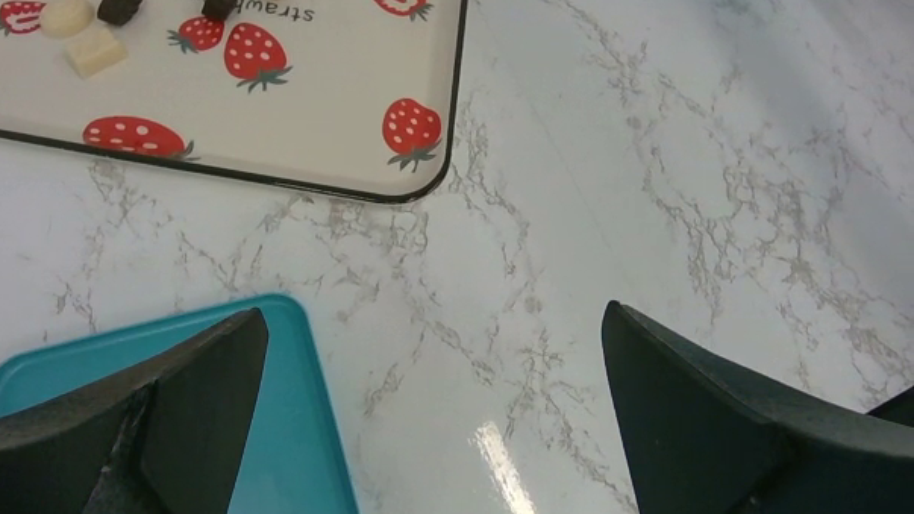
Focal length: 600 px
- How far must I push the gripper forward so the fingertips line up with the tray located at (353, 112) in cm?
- The tray located at (353, 112) is 28.7 cm ahead.
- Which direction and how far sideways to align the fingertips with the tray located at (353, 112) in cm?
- From here, 6.1 cm left.
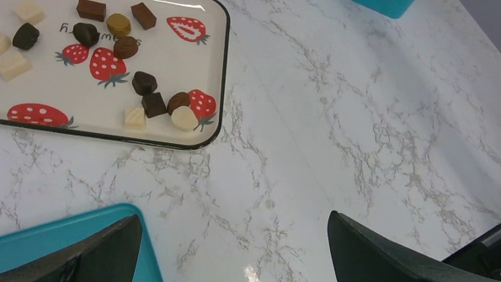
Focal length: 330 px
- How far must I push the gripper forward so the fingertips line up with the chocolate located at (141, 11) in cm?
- The chocolate located at (141, 11) is 40.1 cm ahead.
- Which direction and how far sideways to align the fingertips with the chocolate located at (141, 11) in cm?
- From here, 13.2 cm left.
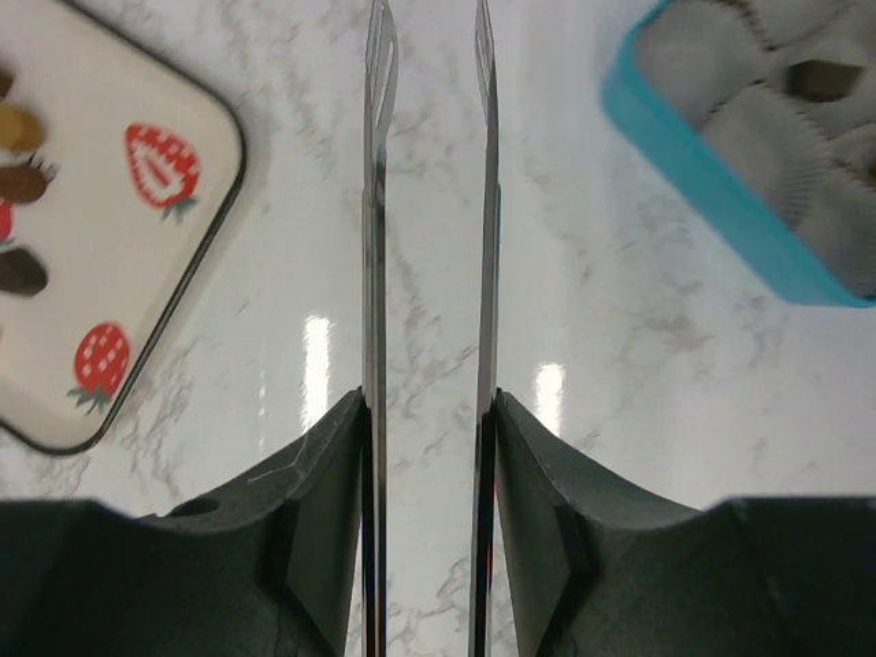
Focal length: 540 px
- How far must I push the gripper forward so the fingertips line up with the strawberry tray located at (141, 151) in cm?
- The strawberry tray located at (141, 151) is 23.0 cm ahead.
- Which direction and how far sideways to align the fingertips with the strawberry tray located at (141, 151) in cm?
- From here, 18.6 cm left.
